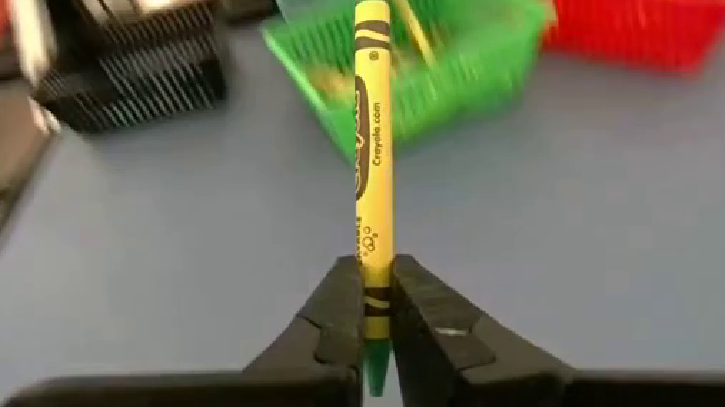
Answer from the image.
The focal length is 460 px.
### Is point (336, 10) further back in the scene than the yellow crayon @ (371, 166)? Answer yes or no.
Yes.

### What depth does the camera see point (135, 134) at? Roughly is fine.
~14 inches.

### How far is it from point (336, 10) over to the yellow crayon @ (371, 166)? Roughly is fine.
~10 inches.

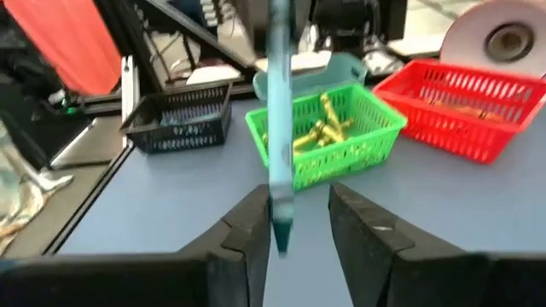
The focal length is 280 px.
### Is point (65, 182) further back in the scene than the teal-blue crayon @ (279, 128)? Answer yes or no.
Yes.

### What depth does the camera see point (358, 93) at? Roughly is fine.
~14 inches.

### How far is it from the teal-blue crayon @ (279, 128) over to point (493, 43)? Roughly is fine.
~18 inches.

